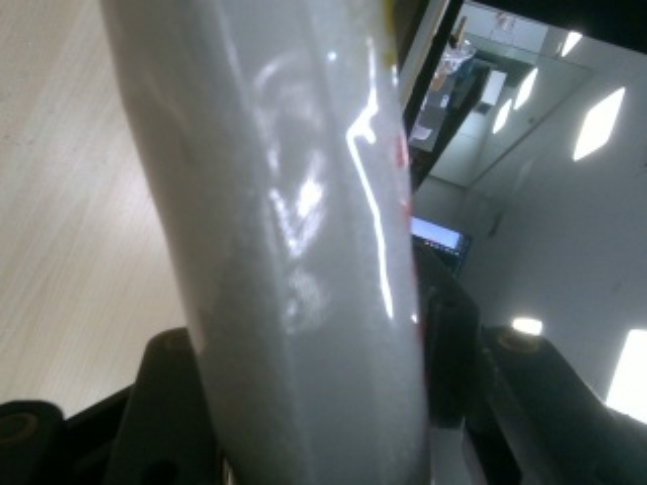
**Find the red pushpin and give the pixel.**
I'd need a view that shows the red pushpin, and this one doesn't.

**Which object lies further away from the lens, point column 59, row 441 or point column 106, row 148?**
point column 106, row 148

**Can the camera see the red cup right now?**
no

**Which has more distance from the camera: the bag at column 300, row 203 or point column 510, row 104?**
point column 510, row 104

